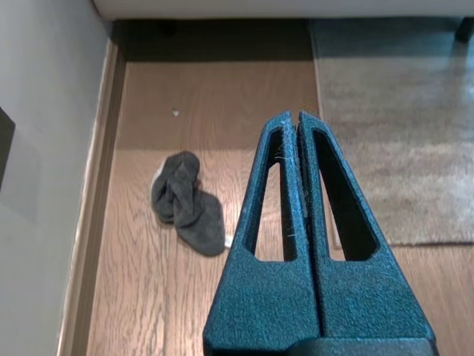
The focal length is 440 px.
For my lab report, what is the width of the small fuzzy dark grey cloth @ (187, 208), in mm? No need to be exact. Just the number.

101

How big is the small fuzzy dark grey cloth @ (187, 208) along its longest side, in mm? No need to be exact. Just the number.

176

